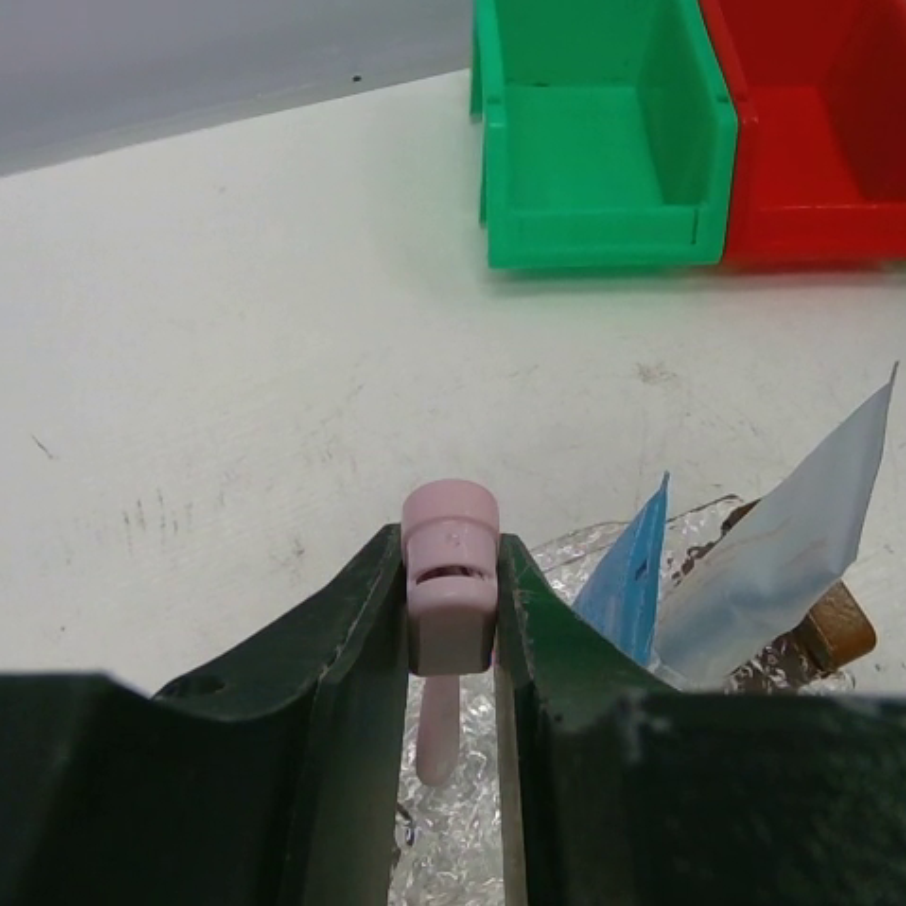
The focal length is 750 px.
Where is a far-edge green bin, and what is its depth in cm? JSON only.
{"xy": [600, 95], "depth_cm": 47.1}
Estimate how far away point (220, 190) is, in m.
0.43
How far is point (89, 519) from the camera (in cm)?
32.8
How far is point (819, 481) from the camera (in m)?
0.16
